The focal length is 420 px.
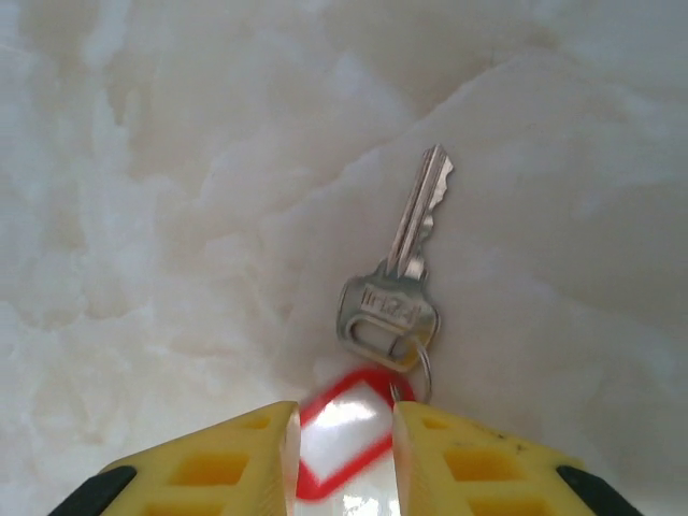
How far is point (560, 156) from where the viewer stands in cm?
8.9

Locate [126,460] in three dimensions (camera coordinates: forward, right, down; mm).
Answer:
(66, -35, 31)

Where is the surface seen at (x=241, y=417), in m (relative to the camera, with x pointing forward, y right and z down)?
(0.081, -0.020, 0.030)

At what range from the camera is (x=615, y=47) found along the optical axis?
3.33 inches

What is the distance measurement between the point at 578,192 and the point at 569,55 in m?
0.029

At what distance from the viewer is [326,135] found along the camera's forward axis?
0.354 ft

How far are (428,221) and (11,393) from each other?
0.559ft

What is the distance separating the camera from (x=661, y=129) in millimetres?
82

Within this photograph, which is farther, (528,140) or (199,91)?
(199,91)

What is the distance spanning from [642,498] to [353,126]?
0.341 ft

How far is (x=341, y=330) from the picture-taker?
10.9 centimetres

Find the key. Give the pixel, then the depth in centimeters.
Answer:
(390,311), 10.4 centimeters

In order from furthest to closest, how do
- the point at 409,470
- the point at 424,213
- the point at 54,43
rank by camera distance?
the point at 54,43
the point at 424,213
the point at 409,470

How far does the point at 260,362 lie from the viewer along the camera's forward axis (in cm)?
11.9

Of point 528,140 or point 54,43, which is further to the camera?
point 54,43

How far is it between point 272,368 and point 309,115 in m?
0.069

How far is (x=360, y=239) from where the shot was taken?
106 millimetres

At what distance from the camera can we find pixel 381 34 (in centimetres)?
10.1
